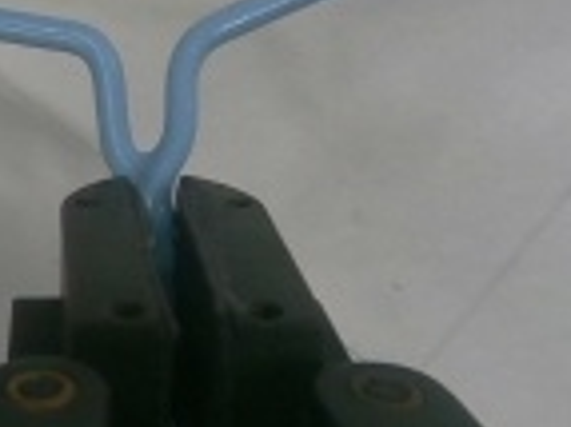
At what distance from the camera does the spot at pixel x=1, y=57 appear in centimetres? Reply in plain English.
15 cm, roughly.
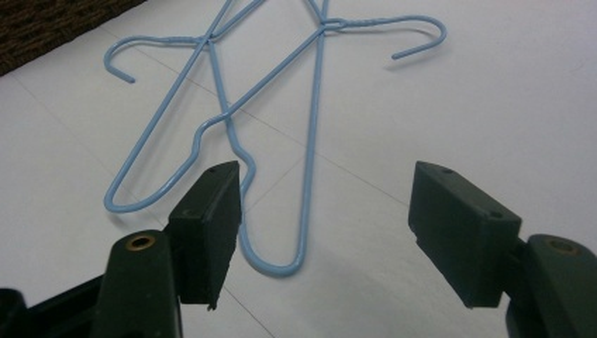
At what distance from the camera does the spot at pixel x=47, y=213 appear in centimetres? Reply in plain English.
18 cm, roughly.
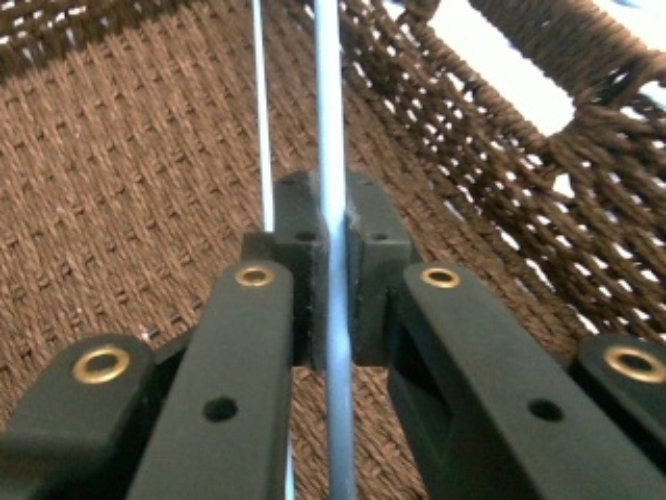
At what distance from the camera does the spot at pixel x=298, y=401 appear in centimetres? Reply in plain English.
20 cm, roughly.
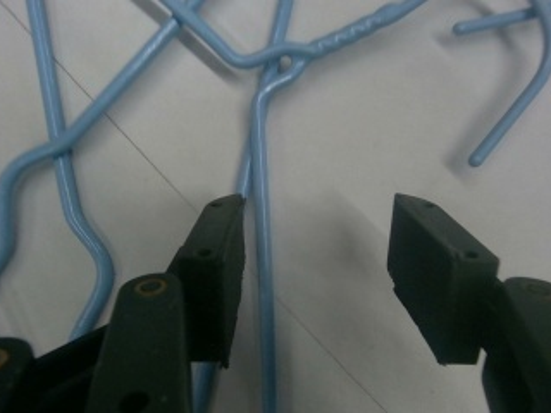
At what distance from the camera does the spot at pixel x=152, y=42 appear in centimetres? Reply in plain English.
12 cm, roughly.
